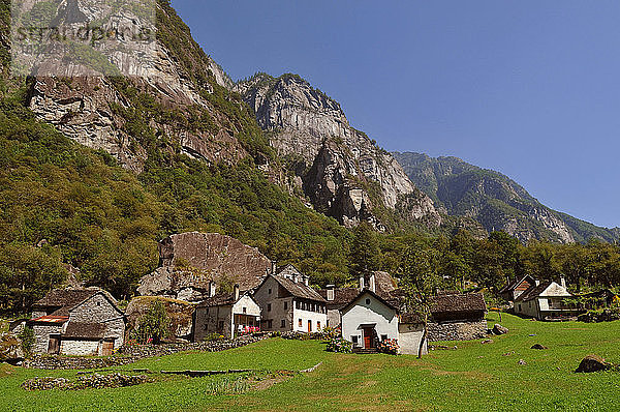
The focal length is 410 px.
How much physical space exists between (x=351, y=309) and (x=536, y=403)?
86.0 feet

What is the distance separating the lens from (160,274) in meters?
68.9

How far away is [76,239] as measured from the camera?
7594cm

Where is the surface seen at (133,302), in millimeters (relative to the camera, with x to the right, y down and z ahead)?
(-22585, 12385, 52656)

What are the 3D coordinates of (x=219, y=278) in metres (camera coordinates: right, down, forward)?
(-16.56, 13.35, 75.25)

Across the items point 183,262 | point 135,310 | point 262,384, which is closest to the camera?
point 262,384

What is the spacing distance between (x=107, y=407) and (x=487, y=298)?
234 ft

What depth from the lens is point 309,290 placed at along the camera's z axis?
61.4 meters

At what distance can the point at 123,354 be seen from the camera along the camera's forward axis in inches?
1617

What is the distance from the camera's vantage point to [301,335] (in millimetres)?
45531

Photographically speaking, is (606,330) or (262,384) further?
(606,330)

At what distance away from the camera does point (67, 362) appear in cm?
3450

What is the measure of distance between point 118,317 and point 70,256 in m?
32.0

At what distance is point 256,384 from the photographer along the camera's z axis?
2370 centimetres

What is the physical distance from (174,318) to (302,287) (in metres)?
18.3

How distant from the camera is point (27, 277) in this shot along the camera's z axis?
5434 centimetres

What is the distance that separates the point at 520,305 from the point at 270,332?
4455 cm

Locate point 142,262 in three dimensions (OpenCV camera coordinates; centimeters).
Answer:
(-2846, 955, 6962)

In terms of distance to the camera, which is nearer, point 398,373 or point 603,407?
point 603,407

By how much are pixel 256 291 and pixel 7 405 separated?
1578 inches

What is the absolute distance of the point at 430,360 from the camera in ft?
105

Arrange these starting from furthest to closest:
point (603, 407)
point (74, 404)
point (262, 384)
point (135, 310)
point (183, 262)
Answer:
1. point (183, 262)
2. point (135, 310)
3. point (262, 384)
4. point (74, 404)
5. point (603, 407)

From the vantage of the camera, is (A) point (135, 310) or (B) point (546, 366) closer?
(B) point (546, 366)
